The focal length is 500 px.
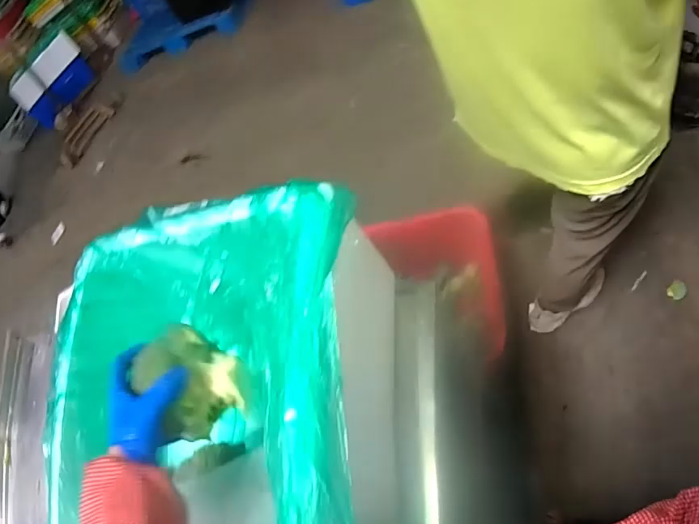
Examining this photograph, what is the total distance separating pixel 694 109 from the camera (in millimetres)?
1289

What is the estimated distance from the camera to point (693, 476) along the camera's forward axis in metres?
0.970

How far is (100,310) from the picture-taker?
2.018 ft

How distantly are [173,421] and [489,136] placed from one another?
21.81 inches

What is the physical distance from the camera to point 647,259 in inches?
50.71

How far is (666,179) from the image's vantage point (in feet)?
4.330

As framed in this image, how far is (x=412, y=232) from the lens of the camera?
3.976 feet

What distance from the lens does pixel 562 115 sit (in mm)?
551

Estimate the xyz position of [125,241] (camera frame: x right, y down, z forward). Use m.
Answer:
(-0.303, -0.032, 0.618)

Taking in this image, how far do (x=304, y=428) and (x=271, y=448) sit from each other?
1.42 inches

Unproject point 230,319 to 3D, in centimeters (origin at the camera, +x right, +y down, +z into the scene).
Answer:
(-16.0, 7.2, 64.8)

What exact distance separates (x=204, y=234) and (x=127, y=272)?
145 millimetres

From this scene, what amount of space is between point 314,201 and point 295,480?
27.5 cm

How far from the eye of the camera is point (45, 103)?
2.578m

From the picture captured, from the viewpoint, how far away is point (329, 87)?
210.8 cm

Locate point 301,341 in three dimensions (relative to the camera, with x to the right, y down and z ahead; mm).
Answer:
(-44, 69, 442)
